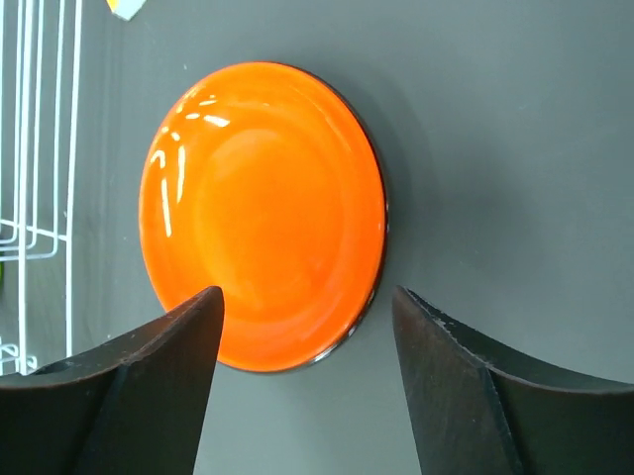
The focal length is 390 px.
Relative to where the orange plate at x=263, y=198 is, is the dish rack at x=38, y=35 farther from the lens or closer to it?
Farther.
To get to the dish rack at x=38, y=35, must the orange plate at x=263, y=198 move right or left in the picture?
Left.
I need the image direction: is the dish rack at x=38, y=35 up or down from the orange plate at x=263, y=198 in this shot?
Up.
